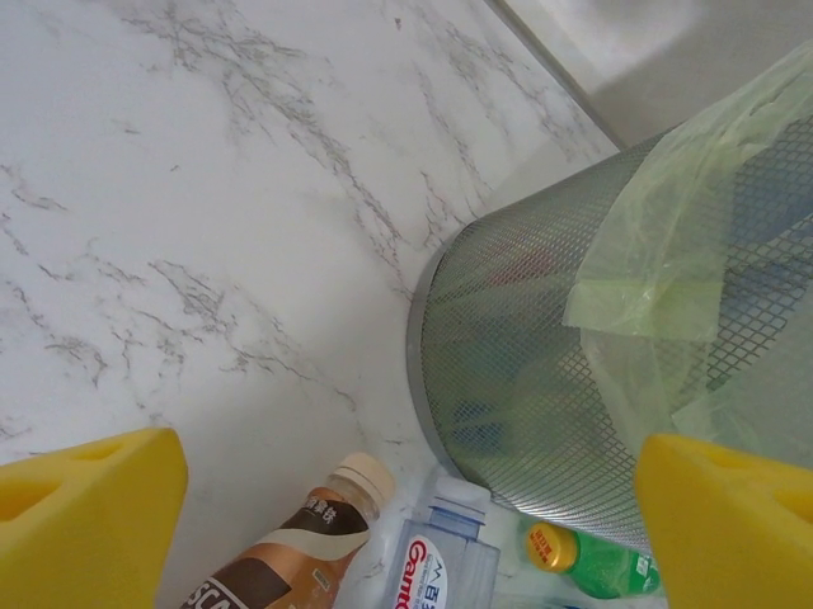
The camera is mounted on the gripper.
Operator: Pulled directly away from the camera, would the yellow cap at (x=551, y=546) lead the way ahead of the brown bottle at (x=295, y=567)? Return JSON.
Robot: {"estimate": "yes"}
Operator: After a 90-degree clockwise rotation of the image, is the brown bottle at (x=295, y=567) positioned above or below the yellow cap at (x=551, y=546)? Return JSON.
Robot: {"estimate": "above"}
Operator: After turning this image a quarter turn counterclockwise, is the yellow-capped green bottle at (x=605, y=570) below or above the brown bottle at (x=295, y=567)? Return JSON.
Robot: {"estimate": "above"}
Operator: Sweeping left in the camera image, does the gripper travel toward or away from the yellow cap at (x=551, y=546)? Return JSON.
Robot: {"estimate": "away from"}
Operator: For which would a laser rangefinder at the camera measure a shorter light flight time: the brown bottle at (x=295, y=567) or the yellow cap at (x=551, y=546)? Return JSON.
Robot: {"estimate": "the brown bottle"}
